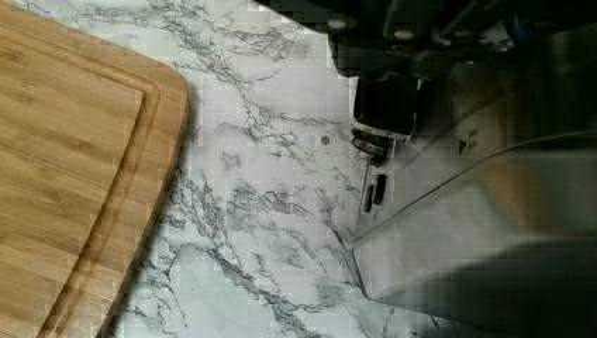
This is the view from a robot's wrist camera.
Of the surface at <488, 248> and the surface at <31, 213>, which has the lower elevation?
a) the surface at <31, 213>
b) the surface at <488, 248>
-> a
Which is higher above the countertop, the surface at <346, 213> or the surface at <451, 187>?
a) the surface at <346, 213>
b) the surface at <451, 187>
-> b
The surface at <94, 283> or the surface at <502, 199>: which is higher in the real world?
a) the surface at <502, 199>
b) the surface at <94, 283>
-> a
